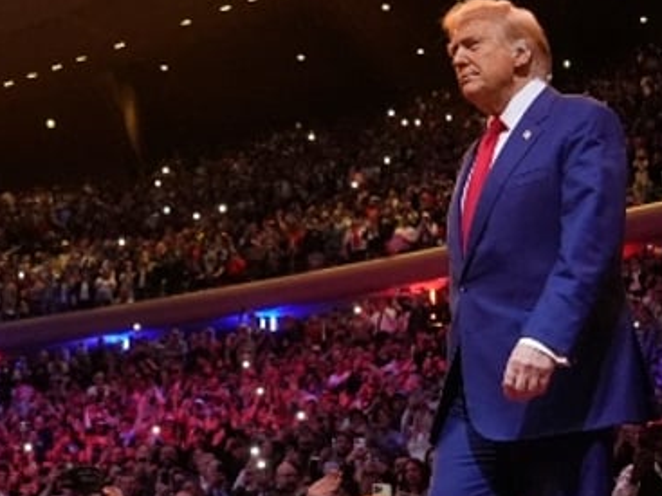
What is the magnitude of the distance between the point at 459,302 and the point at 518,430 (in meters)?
0.30

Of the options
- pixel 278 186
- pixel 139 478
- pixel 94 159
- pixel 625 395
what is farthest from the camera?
pixel 94 159

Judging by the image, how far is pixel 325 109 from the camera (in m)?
25.1

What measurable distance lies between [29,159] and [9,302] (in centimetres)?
643

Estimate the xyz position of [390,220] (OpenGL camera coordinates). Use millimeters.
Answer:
(649, 292, -18160)

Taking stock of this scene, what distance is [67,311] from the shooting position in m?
20.6

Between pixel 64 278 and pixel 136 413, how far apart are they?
5133 millimetres

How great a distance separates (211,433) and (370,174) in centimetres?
794

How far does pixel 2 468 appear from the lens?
51.6 feet

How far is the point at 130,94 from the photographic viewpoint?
991 inches

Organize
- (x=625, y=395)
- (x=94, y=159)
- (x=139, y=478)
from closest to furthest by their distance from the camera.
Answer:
(x=625, y=395) → (x=139, y=478) → (x=94, y=159)

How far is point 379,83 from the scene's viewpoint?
79.8ft

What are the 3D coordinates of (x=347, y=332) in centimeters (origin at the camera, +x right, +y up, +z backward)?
(16, -84, -1631)

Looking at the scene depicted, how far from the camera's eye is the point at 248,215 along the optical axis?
21362mm

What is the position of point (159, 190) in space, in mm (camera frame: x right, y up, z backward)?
(-2455, 824, -23627)

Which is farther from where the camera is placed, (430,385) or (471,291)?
(430,385)

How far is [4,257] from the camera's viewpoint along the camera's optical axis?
2288cm

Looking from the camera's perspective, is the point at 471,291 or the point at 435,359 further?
the point at 435,359

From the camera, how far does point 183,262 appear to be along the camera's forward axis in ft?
65.6

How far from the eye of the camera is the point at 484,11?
3.05 metres

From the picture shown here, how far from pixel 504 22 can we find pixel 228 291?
16.3 metres

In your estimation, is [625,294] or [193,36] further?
[193,36]

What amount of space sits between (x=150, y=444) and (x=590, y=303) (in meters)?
11.0
